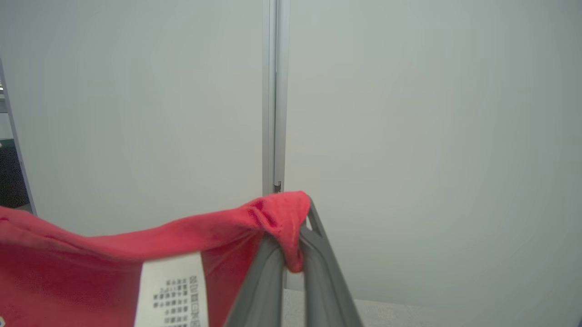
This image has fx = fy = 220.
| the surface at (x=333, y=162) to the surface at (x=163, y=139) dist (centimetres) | 53.9 |
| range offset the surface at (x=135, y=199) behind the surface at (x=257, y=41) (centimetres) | 17.5 |
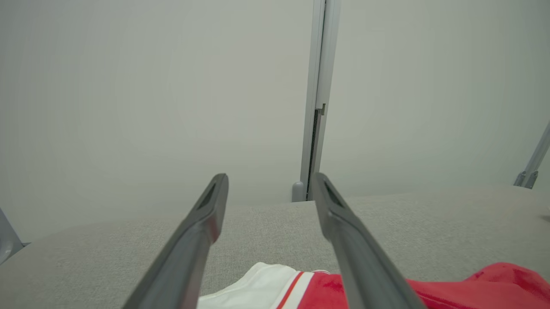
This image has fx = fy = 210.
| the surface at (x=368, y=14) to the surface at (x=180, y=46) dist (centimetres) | 50.5 |
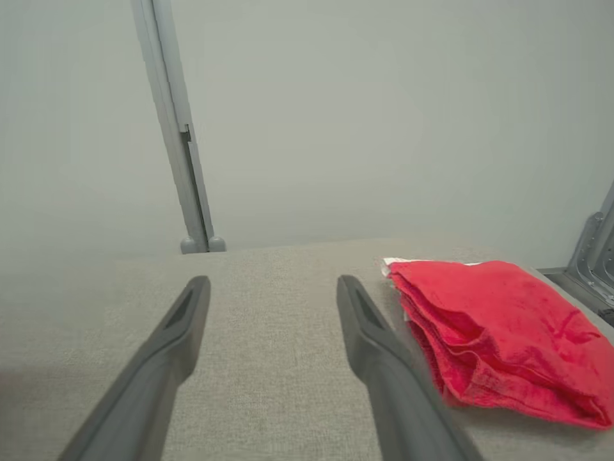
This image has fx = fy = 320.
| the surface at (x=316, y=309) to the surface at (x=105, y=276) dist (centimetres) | 28.6 |
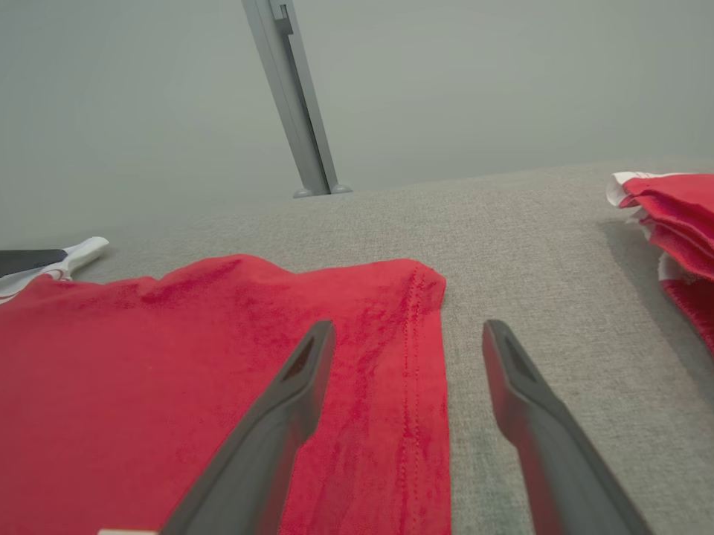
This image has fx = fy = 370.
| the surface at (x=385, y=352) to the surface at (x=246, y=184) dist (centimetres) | 62.0 |
